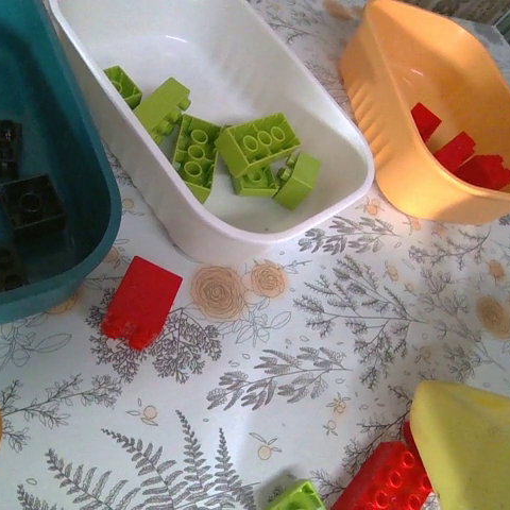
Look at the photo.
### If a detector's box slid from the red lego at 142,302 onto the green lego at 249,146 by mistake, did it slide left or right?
right

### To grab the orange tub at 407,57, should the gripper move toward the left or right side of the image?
right

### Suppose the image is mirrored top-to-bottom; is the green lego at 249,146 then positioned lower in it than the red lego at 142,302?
yes

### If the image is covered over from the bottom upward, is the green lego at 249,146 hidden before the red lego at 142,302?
no

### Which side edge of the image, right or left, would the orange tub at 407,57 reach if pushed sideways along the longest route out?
left

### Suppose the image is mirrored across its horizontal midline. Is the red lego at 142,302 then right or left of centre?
left

